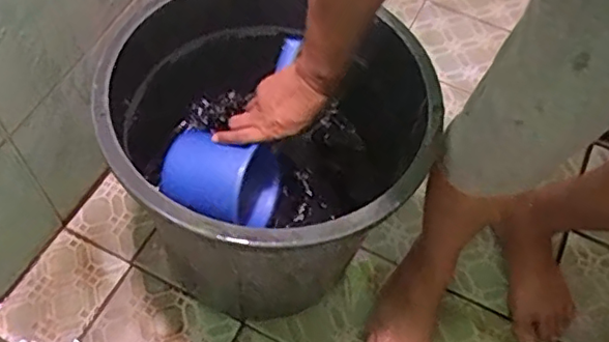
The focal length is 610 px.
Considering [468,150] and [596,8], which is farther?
[468,150]

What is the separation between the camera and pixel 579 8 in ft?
1.682

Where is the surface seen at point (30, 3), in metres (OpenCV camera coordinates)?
(-0.318, -0.194, 0.701)

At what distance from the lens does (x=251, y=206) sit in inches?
34.56

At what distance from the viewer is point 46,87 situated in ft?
2.633

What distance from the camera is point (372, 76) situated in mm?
922

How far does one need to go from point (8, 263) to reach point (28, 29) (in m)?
0.365

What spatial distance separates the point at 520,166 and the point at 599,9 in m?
0.147

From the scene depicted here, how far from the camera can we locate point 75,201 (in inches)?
39.05

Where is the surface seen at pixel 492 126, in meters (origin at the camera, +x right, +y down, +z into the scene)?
(0.176, -0.041, 0.583)

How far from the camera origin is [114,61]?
69.7 cm

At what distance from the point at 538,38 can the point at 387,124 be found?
0.386 metres

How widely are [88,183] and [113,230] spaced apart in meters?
0.090

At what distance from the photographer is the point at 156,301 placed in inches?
37.04

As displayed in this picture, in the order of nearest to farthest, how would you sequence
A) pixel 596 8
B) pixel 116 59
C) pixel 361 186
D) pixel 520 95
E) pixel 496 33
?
pixel 596 8, pixel 520 95, pixel 116 59, pixel 361 186, pixel 496 33

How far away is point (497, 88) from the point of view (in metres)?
0.594

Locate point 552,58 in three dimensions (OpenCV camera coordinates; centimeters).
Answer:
(21.0, -9.5, 53.0)

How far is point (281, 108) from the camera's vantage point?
0.761 m

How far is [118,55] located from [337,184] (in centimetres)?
35.1

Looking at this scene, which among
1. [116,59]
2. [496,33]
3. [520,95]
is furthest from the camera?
[496,33]

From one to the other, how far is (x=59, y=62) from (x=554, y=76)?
60.9 cm

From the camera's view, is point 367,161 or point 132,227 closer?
point 367,161
